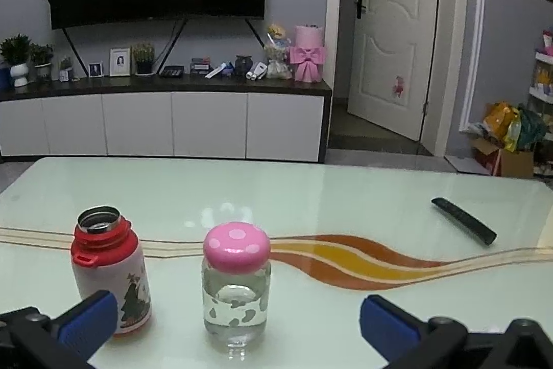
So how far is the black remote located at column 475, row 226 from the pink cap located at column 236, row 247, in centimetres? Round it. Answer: Approx. 48 cm.
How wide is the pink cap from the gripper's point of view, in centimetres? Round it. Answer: Approx. 6 cm.
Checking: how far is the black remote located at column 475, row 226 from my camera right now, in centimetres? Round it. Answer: Approx. 57 cm.
